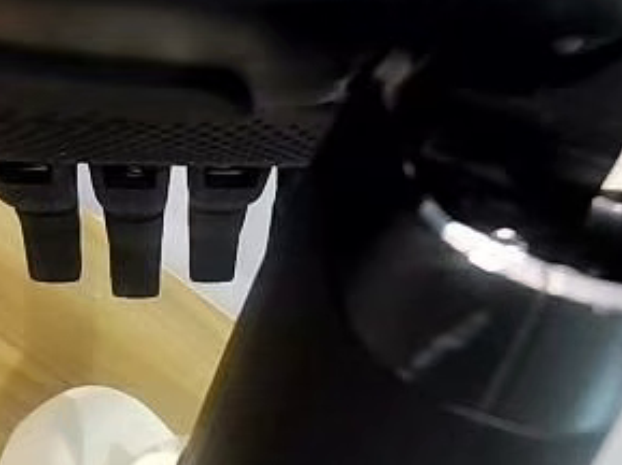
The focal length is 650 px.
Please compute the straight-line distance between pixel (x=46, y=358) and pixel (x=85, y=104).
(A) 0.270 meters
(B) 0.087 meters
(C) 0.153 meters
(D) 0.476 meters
(A) 0.270 meters
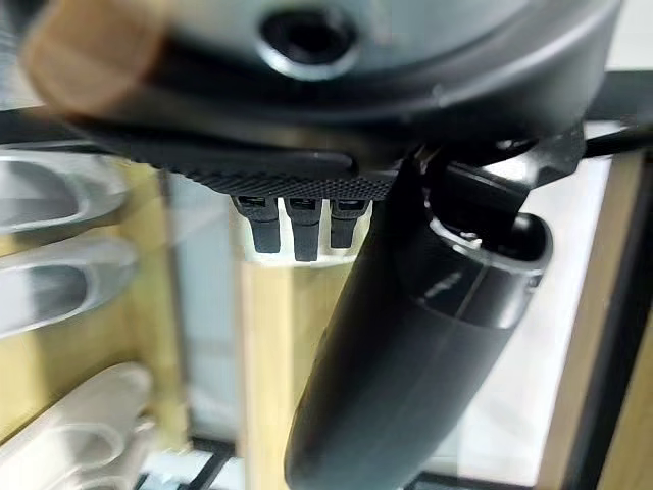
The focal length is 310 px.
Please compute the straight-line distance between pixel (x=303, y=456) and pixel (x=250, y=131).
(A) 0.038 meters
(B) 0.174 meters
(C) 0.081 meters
(C) 0.081 meters
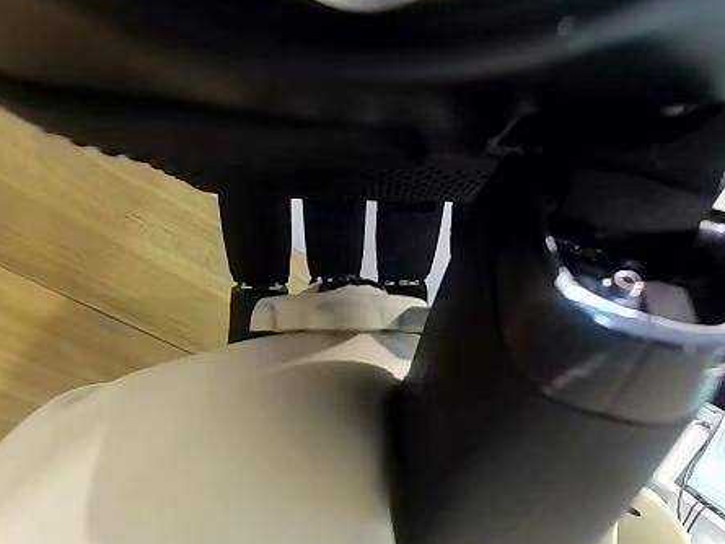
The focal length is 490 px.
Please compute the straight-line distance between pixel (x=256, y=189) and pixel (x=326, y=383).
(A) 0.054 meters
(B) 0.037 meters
(B) 0.037 meters
